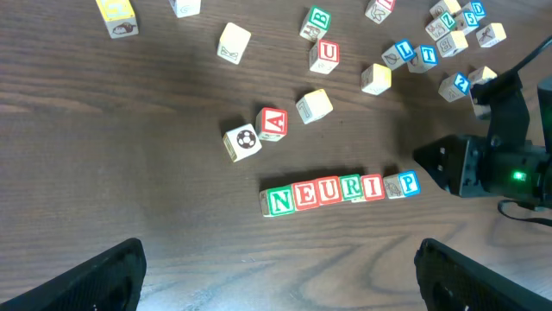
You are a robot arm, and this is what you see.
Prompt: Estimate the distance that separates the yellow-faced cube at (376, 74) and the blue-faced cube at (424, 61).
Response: 10.1 cm.

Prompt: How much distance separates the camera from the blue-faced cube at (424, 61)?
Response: 42.4 cm.

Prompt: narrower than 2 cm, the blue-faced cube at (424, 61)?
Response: Nope.

